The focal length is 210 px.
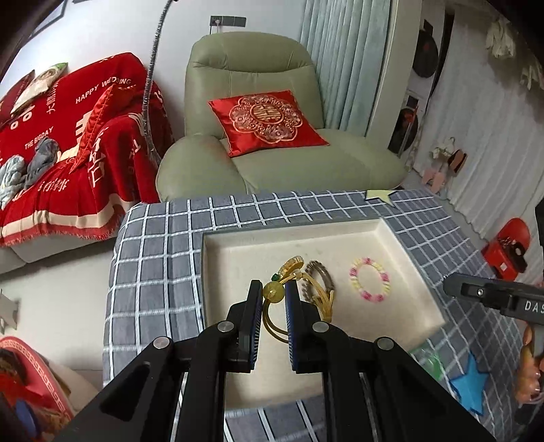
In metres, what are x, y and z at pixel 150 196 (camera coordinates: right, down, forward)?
(-0.447, -0.130, 0.654)

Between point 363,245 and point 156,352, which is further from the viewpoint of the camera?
point 363,245

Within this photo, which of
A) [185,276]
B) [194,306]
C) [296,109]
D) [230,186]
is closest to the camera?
[194,306]

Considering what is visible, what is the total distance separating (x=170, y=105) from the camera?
109.1 cm

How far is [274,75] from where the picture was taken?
90.5cm

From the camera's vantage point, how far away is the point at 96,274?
74.2 cm

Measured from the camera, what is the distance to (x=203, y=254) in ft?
0.789

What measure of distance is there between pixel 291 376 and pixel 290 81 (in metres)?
1.244

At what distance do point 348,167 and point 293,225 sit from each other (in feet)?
1.723

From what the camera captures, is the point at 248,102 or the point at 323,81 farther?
the point at 323,81

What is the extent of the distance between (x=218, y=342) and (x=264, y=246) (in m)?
0.226

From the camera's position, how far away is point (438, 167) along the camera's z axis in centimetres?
163.7

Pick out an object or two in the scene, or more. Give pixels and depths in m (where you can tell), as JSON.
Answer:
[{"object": "gold wire bangle", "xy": [327, 309]}, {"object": "pale yellow star sticker", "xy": [379, 196], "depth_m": 0.440}, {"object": "cream tray", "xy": [238, 245], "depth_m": 0.286}, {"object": "blue star sticker", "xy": [471, 384]}]

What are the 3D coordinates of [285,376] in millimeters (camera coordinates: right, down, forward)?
(11, 146, 176)

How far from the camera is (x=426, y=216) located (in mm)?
414

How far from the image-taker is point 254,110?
76.2 centimetres

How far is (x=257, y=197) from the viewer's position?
14.85 inches

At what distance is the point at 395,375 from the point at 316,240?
0.269m
